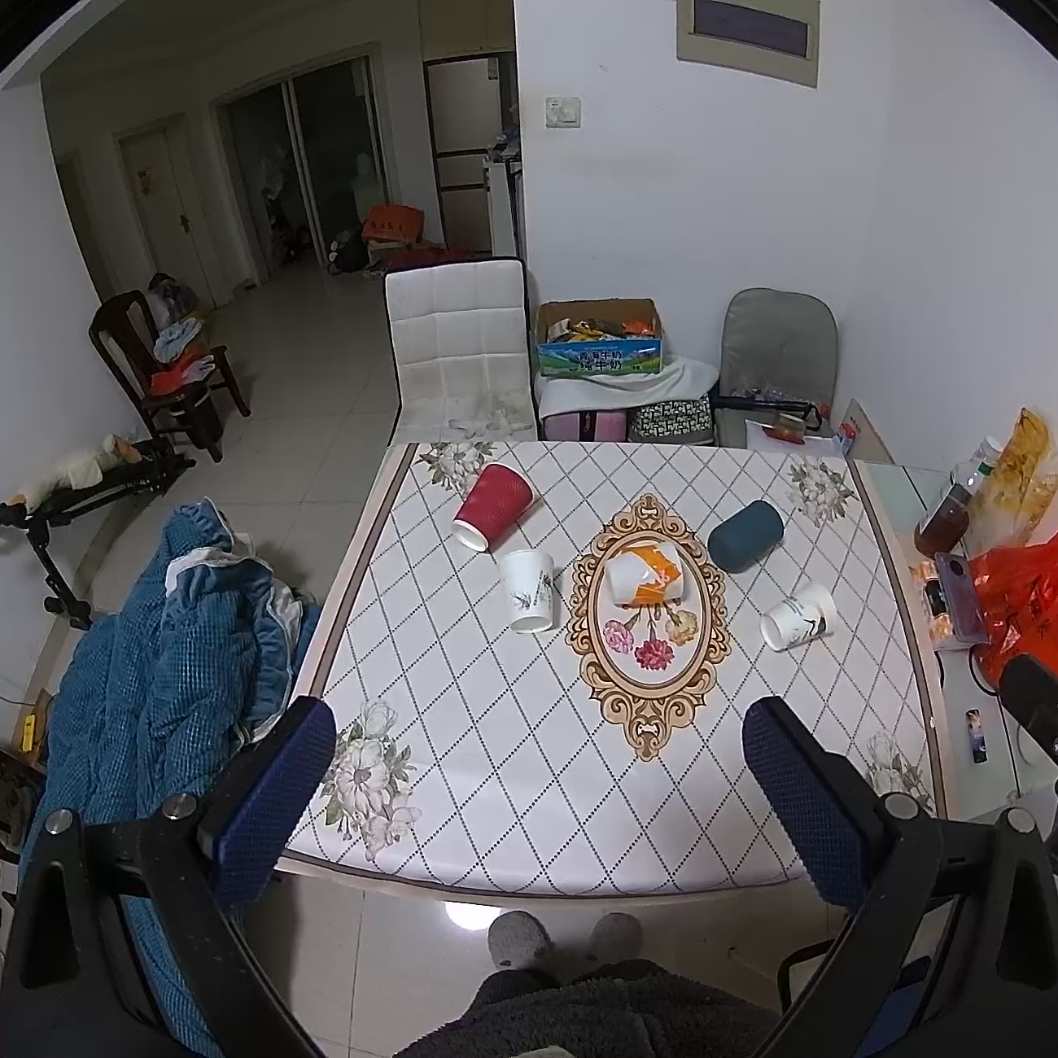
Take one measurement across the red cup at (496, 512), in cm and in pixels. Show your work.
Real span ≈ 8.1 cm
Endpoints: (468, 492), (515, 526)
Span in pixels = √((515 − 468)² + (526 − 492)²) = 58 px
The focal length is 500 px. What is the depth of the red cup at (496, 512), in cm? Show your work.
Depth = focal length × real span ÷ span in pixels = 500 × 8.1 ÷ 58 = 69.8 cm
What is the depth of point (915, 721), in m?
0.496
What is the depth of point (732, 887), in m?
0.426
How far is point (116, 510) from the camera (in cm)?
180.5
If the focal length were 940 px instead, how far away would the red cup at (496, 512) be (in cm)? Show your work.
Depth = focal length × real span ÷ span in pixels = 940 × 8.1 ÷ 58 = 131.3 cm
